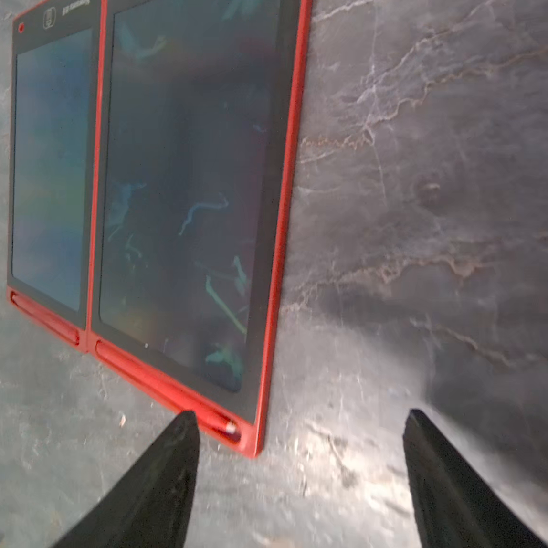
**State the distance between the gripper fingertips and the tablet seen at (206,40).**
Measured from the fingertips, the tablet seen at (206,40) is 159 mm away.

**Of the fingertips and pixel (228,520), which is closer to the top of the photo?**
The fingertips are nearer the top of the photo than pixel (228,520).

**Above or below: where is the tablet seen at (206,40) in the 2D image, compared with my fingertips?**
The tablet seen at (206,40) appears above the fingertips in the 2D image.

